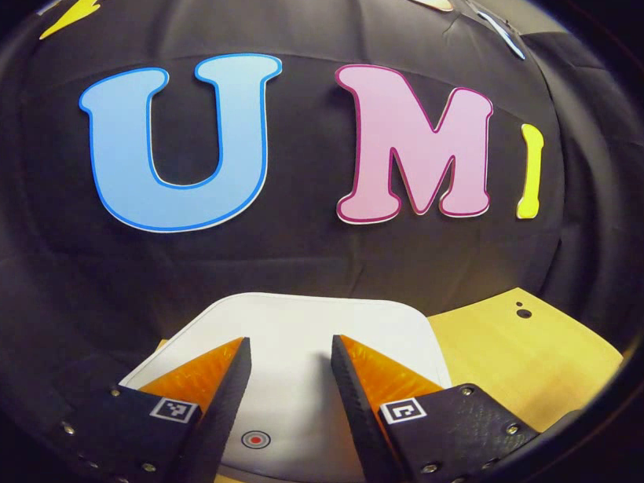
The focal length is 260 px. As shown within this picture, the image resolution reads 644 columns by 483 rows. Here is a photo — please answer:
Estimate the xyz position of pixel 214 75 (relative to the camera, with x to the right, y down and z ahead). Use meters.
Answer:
(-0.146, -0.274, 0.262)

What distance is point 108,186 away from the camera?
0.272 metres

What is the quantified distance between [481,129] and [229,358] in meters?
0.580

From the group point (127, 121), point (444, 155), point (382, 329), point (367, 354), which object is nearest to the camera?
point (367, 354)

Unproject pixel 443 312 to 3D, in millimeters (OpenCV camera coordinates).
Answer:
(340, 220, 615)

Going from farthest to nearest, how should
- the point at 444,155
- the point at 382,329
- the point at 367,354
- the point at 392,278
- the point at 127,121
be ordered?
the point at 392,278, the point at 444,155, the point at 127,121, the point at 382,329, the point at 367,354

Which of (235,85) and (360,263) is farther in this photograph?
(360,263)

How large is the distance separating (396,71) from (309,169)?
256 millimetres

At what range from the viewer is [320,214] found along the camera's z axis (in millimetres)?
393

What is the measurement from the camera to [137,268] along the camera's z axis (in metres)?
0.344

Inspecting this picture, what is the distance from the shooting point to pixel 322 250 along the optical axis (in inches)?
16.63

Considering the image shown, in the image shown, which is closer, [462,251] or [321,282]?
[321,282]

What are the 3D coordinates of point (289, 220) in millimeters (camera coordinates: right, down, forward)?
(-50, -37, 384)

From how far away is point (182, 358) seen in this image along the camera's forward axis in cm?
13.9

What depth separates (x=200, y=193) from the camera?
326 millimetres

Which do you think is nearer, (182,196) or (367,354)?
(367,354)

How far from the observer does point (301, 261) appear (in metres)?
0.422

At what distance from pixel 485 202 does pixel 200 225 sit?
564 millimetres

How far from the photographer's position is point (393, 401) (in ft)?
0.247

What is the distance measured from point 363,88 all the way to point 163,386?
0.445m

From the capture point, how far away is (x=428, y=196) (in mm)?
424

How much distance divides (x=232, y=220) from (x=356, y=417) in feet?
1.122

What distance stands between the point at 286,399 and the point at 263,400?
1.3cm
